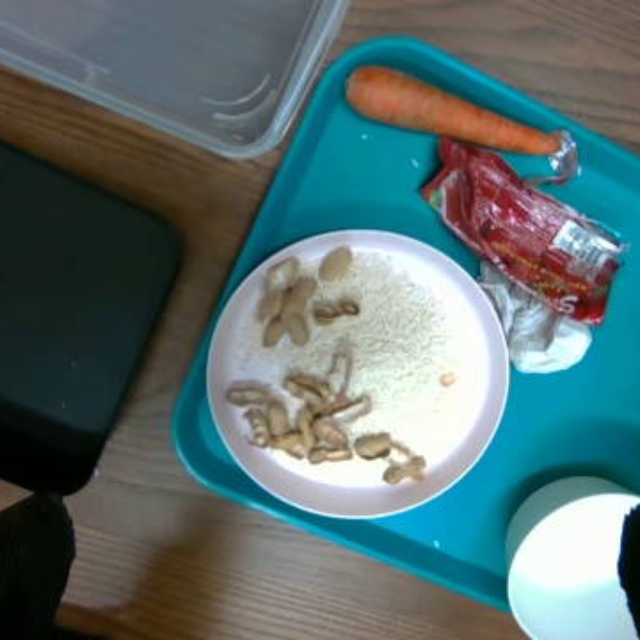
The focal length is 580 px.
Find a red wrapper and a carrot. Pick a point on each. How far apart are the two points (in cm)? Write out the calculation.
Red wrapper: at (527, 232), depth: about 34.6 cm
Carrot: at (392, 96), depth: about 31.7 cm
Difference across the image: about 10.9 cm
Depth difference = 34.6 - 31.7 = 2.9 cm
Total distance = sqrt(difference across the image^2 + depth difference^2) = sqrt(10.9^2 + 2.9^2) = 11.3 cm
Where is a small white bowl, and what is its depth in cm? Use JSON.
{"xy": [566, 527], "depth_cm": 39.8}
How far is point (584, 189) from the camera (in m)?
0.357
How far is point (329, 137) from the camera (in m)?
0.343
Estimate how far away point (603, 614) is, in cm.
39.4
